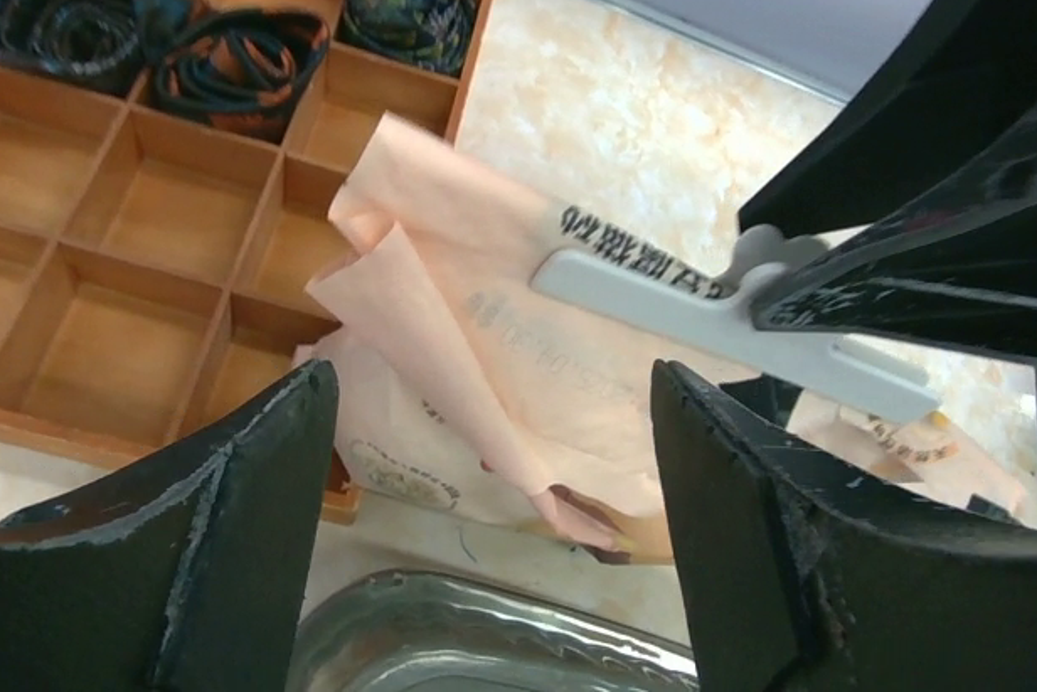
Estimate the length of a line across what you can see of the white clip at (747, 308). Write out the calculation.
Actual size ≈ 4.2 cm
Opposite edges: (729, 359), (776, 229)
Size in the image = √((776 − 729)² + (359 − 229)²) = 138 px
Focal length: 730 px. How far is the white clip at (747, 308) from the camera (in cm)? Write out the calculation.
Depth = focal length × actual size / size in the image = 730 × 4.2 / 138 = 22.2 cm
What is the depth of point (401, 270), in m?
0.20
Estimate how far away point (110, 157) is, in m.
0.38
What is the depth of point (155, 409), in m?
0.36
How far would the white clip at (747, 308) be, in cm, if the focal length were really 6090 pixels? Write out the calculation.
Depth = focal length × actual size / size in the image = 6090 × 4.2 / 138 = 185.3 cm
